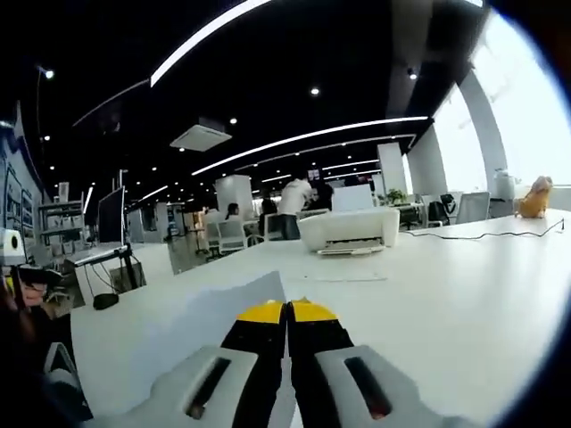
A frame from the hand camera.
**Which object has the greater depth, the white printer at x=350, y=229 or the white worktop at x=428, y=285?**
the white printer

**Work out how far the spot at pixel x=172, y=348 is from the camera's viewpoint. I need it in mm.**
approx. 212 mm

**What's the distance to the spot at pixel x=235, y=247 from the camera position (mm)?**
approx. 2999 mm

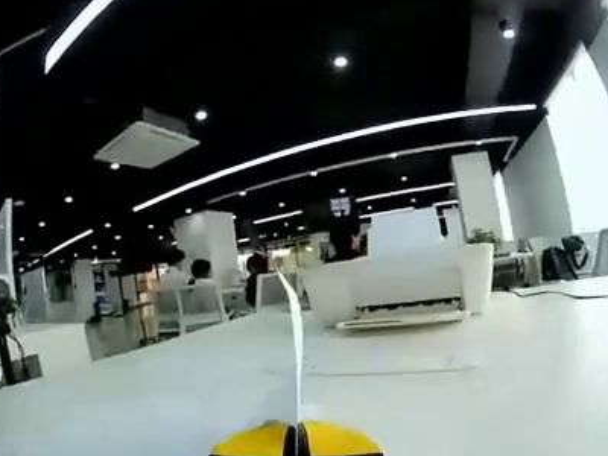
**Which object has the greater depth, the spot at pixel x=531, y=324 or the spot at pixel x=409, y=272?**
the spot at pixel x=409, y=272

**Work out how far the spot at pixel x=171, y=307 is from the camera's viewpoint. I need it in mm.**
approx. 2979 mm

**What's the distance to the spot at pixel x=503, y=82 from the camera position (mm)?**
approx. 3066 mm

